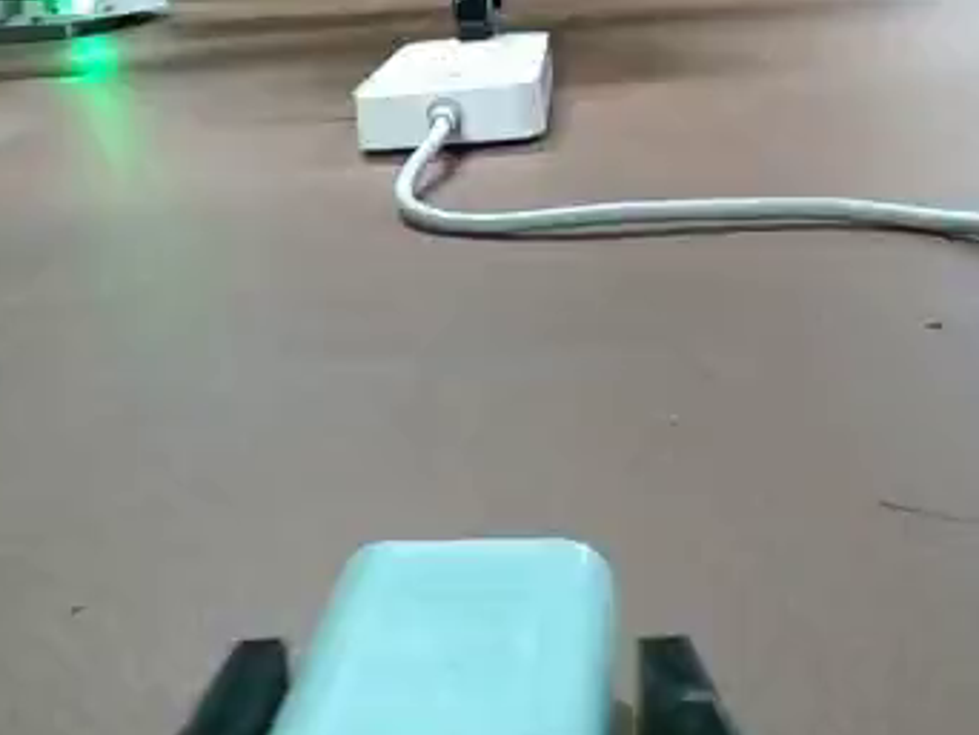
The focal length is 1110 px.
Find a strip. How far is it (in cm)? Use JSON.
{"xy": [459, 90], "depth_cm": 49.6}
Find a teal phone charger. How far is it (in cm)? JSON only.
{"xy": [447, 636], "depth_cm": 14.1}
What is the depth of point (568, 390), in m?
0.266
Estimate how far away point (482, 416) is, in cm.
25.9
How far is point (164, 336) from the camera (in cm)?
32.5
